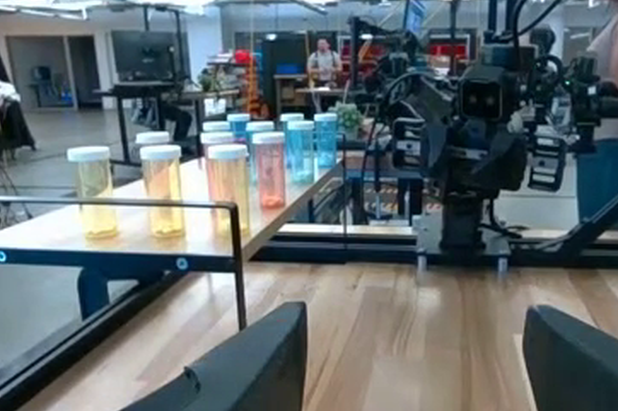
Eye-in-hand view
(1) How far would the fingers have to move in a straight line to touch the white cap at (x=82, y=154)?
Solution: About 13.4 inches
